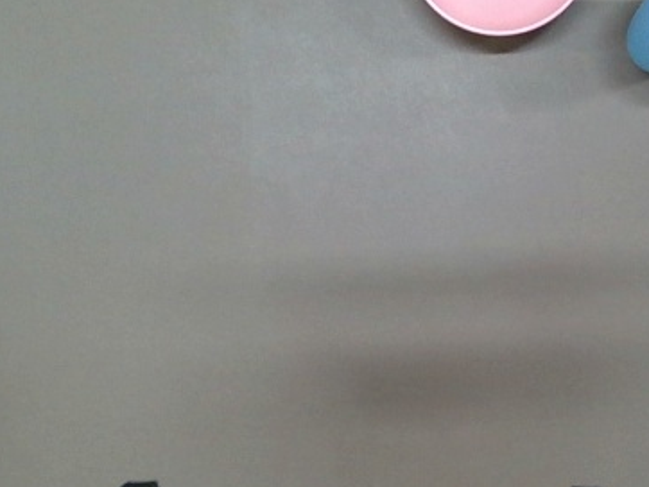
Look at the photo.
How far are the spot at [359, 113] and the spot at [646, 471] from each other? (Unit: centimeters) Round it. 38 centimeters
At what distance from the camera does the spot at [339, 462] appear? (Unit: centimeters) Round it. 59 centimeters
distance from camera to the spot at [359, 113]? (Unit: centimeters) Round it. 55 centimeters
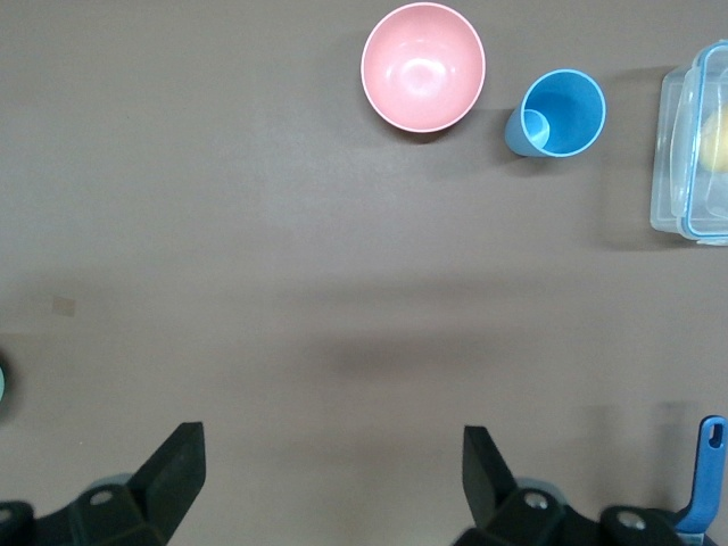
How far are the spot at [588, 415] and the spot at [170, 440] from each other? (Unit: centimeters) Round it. 59 centimeters
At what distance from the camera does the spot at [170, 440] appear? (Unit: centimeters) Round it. 13 centimeters
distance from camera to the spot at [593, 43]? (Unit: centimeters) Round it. 52 centimeters
